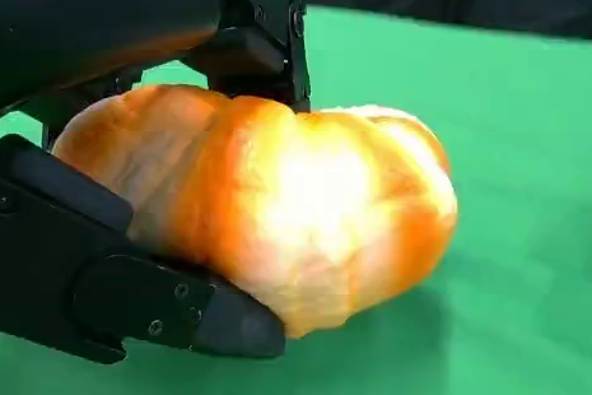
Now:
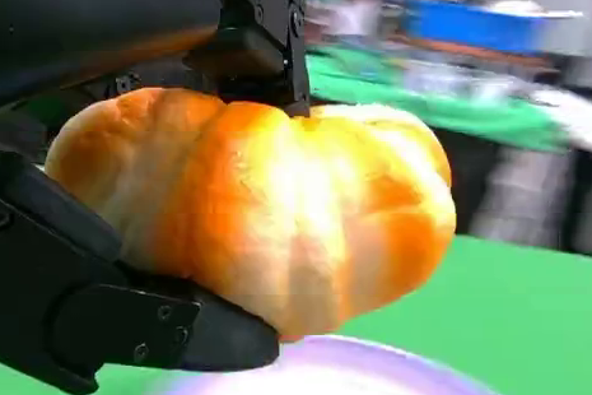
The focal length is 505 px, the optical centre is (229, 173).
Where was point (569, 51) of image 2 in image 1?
out of view
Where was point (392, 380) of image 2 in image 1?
out of view
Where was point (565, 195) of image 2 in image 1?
out of view
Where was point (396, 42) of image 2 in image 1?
out of view
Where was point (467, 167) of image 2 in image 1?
out of view
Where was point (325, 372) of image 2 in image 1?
out of view
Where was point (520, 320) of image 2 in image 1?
out of view
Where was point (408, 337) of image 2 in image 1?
out of view
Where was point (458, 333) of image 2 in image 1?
out of view
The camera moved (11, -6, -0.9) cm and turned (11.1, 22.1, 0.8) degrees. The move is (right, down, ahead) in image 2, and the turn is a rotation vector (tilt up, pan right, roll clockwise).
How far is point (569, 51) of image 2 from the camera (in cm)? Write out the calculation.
Match in image 1: out of view, so can't triangulate
Depth ≈ 112.3 cm
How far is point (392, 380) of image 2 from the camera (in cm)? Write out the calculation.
Match in image 1: out of view, so can't triangulate
Depth ≈ 27.5 cm
